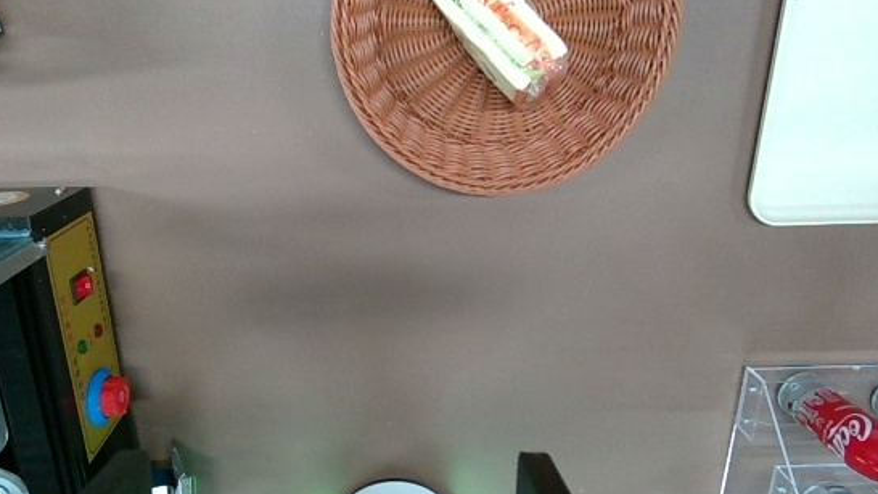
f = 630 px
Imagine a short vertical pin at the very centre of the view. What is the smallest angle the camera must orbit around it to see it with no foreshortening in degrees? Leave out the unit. 71
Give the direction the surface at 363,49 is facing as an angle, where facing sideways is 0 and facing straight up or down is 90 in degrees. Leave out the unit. 35
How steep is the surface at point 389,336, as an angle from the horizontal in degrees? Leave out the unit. 0
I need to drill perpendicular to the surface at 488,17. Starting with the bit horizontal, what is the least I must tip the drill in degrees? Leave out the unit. 46
